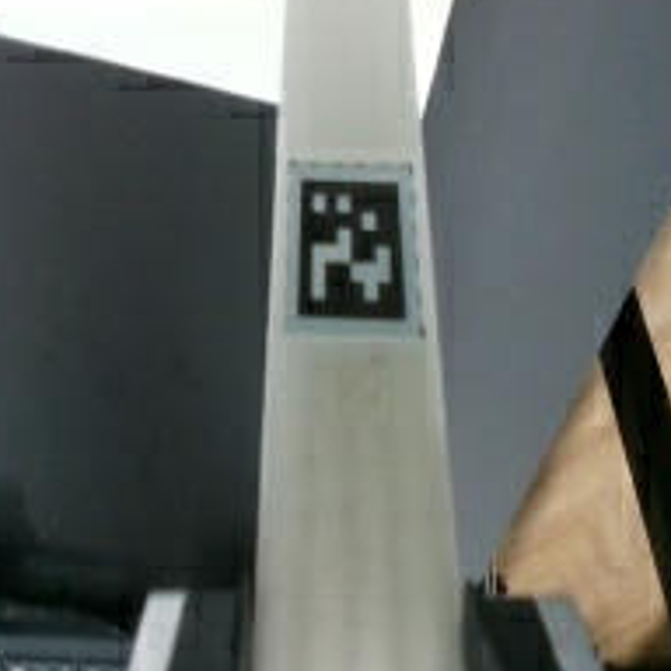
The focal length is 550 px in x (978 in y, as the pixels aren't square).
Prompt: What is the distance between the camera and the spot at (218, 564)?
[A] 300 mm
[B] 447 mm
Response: B

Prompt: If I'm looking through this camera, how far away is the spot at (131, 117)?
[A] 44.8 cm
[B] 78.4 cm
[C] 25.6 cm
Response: C

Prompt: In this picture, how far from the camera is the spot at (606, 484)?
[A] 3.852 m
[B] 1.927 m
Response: B

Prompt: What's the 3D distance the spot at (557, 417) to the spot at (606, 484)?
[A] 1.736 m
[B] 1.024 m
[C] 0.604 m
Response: A

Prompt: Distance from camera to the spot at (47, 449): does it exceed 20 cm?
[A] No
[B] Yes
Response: B

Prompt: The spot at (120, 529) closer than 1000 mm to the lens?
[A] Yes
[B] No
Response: A

